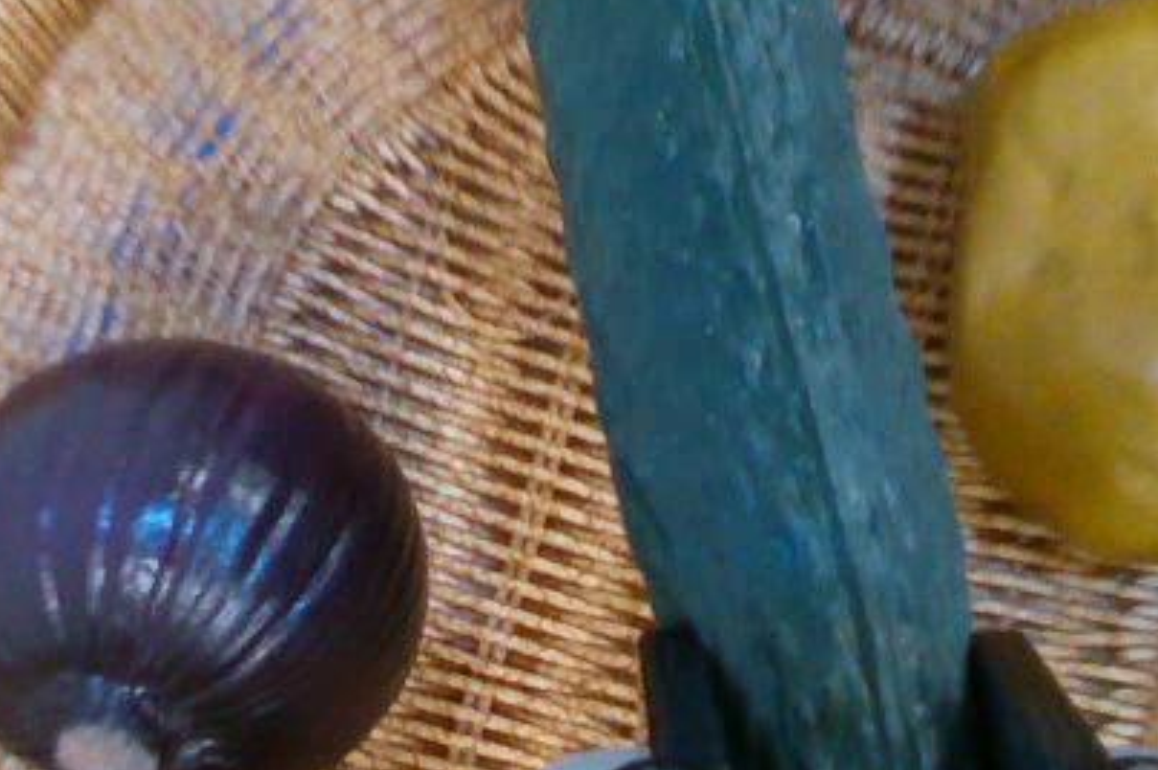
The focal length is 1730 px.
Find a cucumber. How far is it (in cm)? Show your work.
Location: (748, 317)
Opposite edges: (598, 406), (909, 334)
Size in pixels = √((909 − 598)² + (406 − 334)²) = 319 px
Real size ≈ 3.2 cm
Depth = focal length × real size ÷ size in pixels = 1730 × 3.2 ÷ 319 = 17.4 cm
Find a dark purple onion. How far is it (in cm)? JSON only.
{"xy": [176, 570], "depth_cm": 25.2}
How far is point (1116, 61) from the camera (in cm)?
27.1
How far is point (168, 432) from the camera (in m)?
0.256
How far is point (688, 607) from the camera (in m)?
0.173
